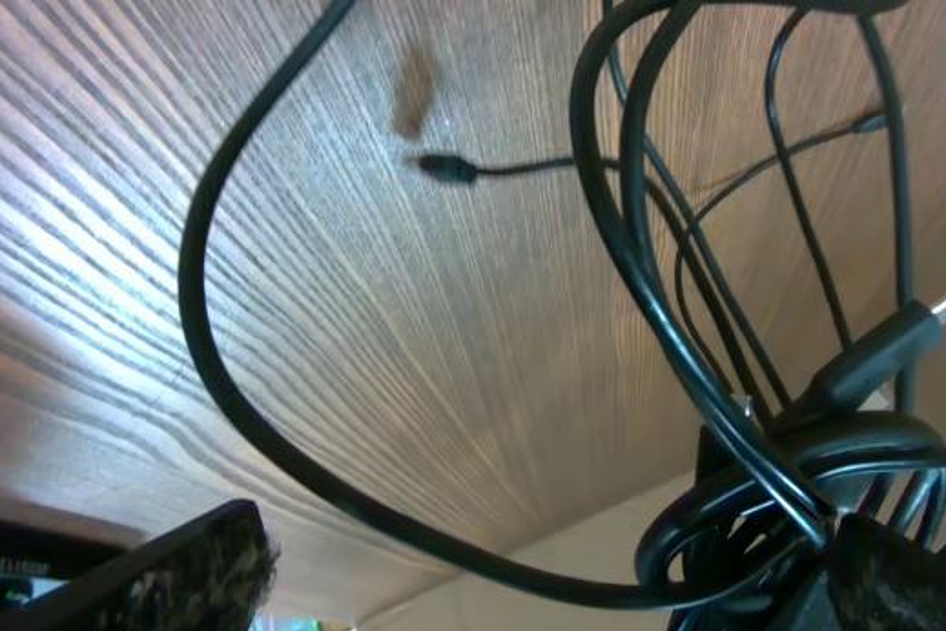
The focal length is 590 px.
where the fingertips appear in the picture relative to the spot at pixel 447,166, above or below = below
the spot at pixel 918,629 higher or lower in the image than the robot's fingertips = lower
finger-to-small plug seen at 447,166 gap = 0.174 m
